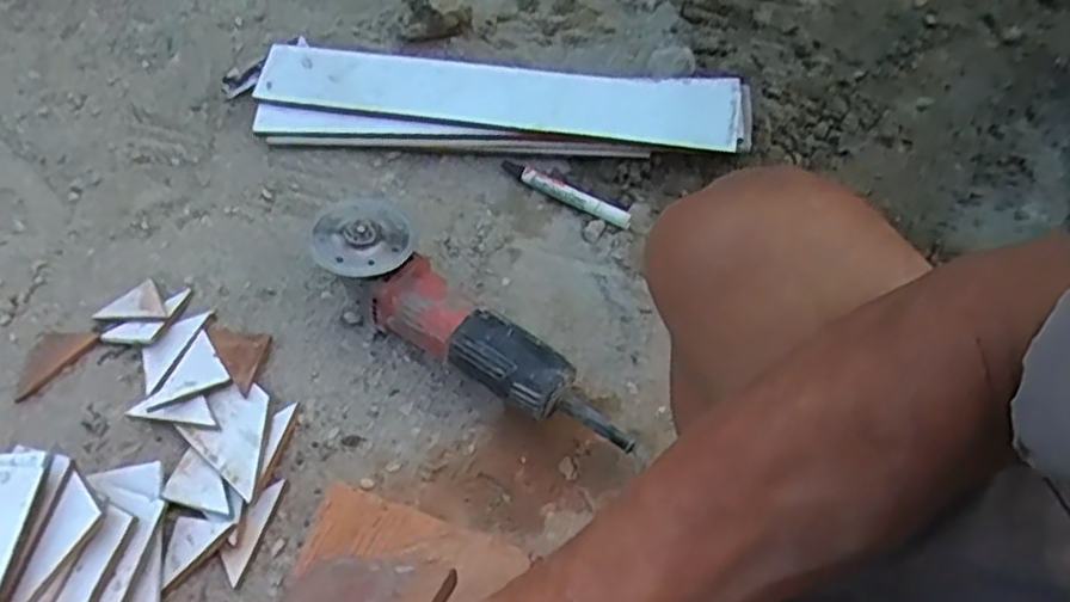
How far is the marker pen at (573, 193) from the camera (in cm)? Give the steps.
Edges: (502, 163), (630, 223)
Actual size across the view ≈ 14.2 cm
Size in the image = √((630 − 502)² + (223 − 163)²) = 141 px
Focal length ≈ 800 px
Depth = focal length × actual size / size in the image = 800 × 14.2 / 141 = 80.6 cm
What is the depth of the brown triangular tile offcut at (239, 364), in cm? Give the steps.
Edges: (243, 332), (243, 395)
Actual size across the view ≈ 5.9 cm
Size in the image = 395 − 332 = 63 px
Depth = focal length × actual size / size in the image = 800 × 5.9 / 63 = 74.9 cm
